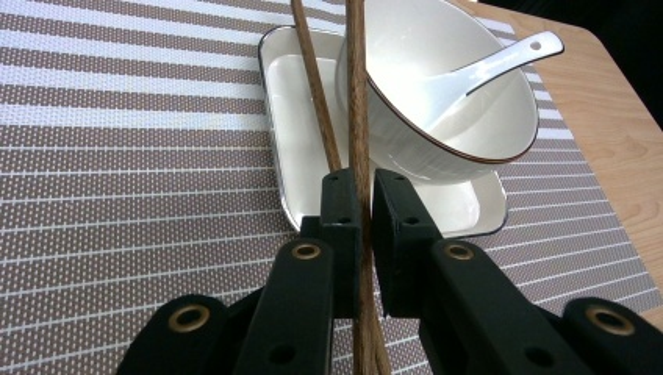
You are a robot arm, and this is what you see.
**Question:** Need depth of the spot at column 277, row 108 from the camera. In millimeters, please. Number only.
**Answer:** 205

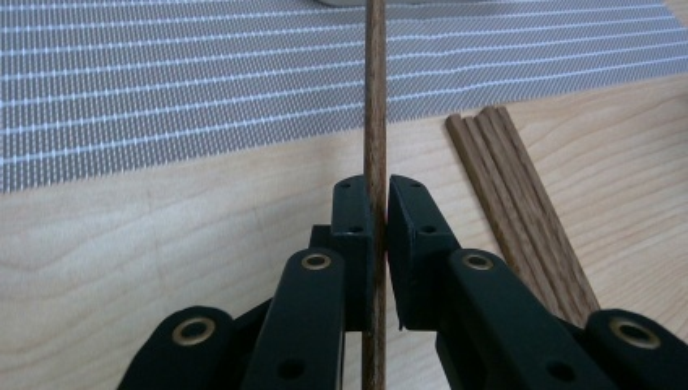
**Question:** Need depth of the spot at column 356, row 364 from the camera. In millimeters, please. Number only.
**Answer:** 124

